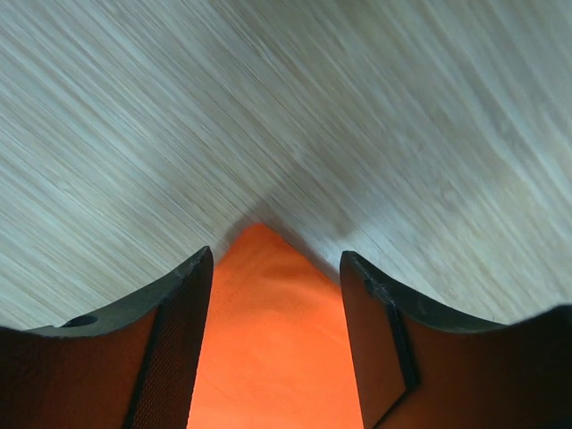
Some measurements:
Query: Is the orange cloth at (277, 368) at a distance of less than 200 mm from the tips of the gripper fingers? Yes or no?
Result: Yes.
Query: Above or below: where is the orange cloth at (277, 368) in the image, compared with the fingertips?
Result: Below.
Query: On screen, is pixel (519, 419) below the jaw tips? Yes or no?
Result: Yes.
